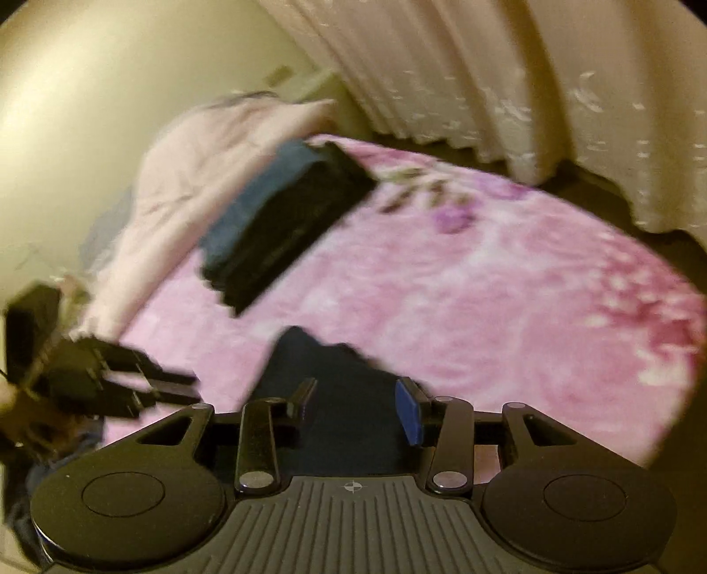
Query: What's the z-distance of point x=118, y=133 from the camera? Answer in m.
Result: 1.43
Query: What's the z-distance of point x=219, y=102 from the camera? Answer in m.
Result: 1.23
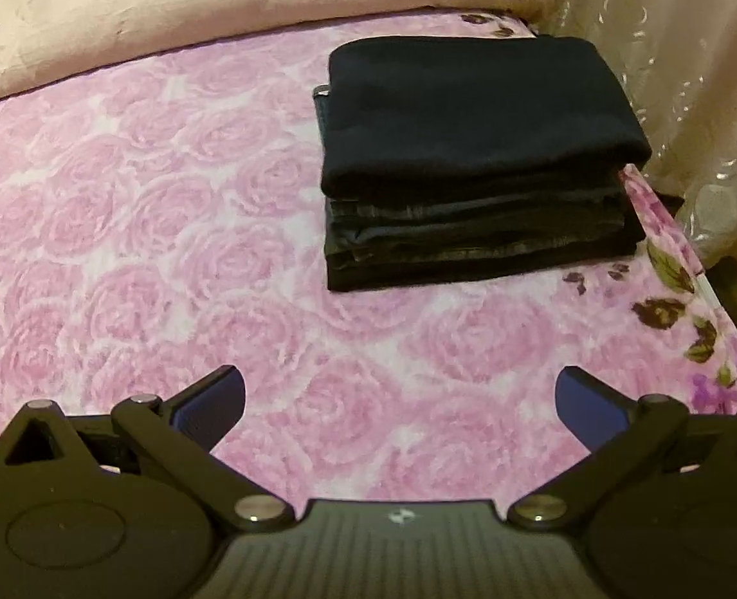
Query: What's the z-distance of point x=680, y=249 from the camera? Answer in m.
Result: 0.49
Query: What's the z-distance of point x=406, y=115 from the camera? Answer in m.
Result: 0.43
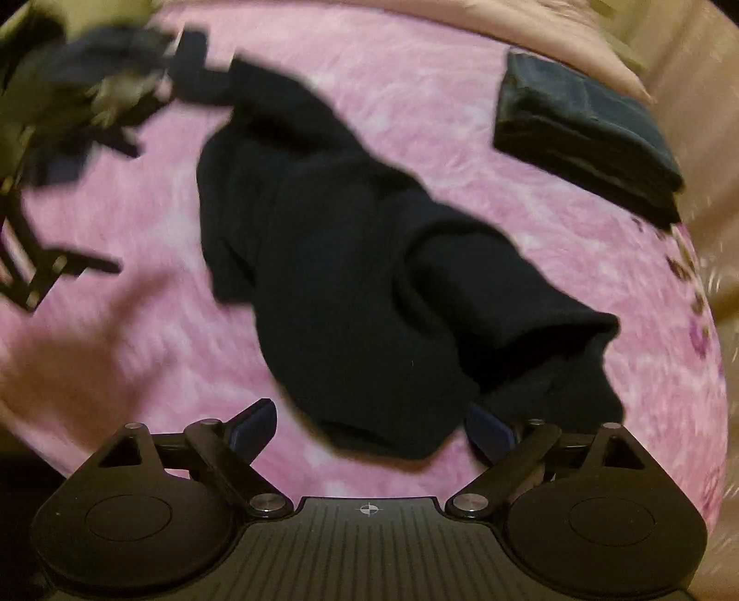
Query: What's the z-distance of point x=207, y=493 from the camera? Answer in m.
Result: 0.06
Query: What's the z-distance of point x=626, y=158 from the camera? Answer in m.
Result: 0.36
